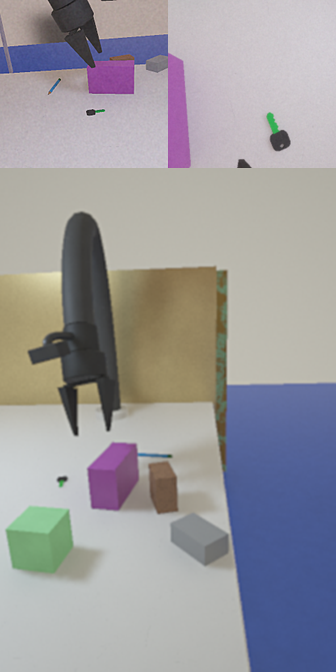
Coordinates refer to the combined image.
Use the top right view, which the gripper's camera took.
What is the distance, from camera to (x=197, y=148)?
22.3cm

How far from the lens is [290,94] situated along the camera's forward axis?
23.0 cm

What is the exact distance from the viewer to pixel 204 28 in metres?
0.229

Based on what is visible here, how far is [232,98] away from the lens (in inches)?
8.95

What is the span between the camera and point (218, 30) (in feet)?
0.753

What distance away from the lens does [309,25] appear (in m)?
0.234

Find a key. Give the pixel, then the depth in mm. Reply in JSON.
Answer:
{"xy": [277, 135], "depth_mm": 224}

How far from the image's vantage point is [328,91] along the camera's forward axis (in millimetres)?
233
